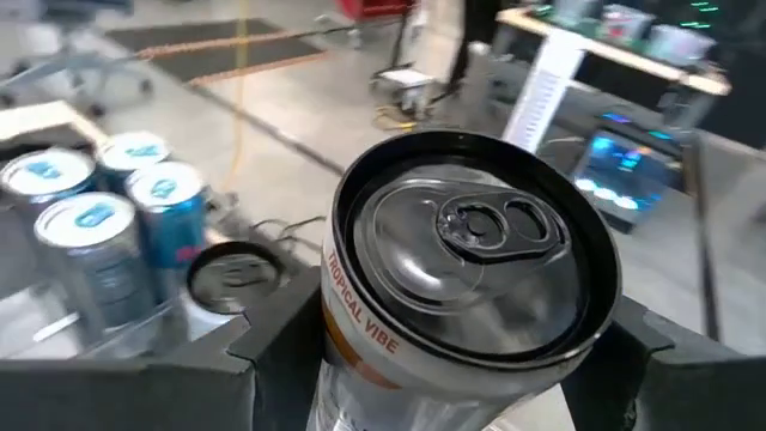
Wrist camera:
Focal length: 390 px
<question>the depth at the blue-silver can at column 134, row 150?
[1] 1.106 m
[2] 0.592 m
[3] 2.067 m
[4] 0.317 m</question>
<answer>[4] 0.317 m</answer>
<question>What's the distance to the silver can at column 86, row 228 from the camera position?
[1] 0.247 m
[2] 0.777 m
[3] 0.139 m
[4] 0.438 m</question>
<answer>[1] 0.247 m</answer>
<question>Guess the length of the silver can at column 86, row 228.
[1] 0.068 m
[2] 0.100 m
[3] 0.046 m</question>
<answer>[2] 0.100 m</answer>
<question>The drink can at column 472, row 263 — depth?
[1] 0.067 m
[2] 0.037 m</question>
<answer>[1] 0.067 m</answer>
